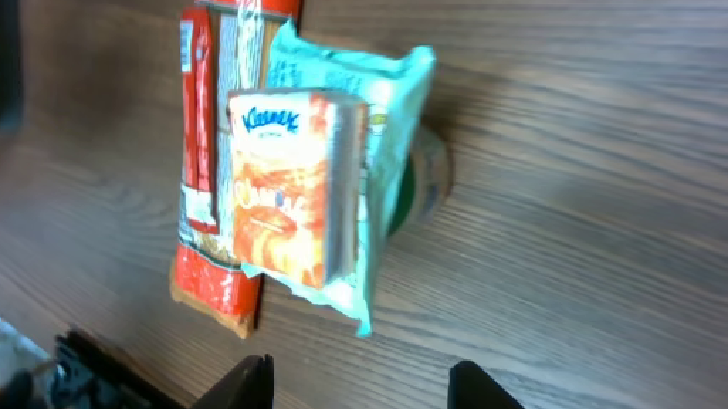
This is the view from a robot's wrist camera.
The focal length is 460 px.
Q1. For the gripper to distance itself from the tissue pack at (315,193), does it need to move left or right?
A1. Right

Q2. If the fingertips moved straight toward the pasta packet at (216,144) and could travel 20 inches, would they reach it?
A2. Yes

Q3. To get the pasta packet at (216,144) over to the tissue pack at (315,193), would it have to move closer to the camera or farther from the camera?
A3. Closer

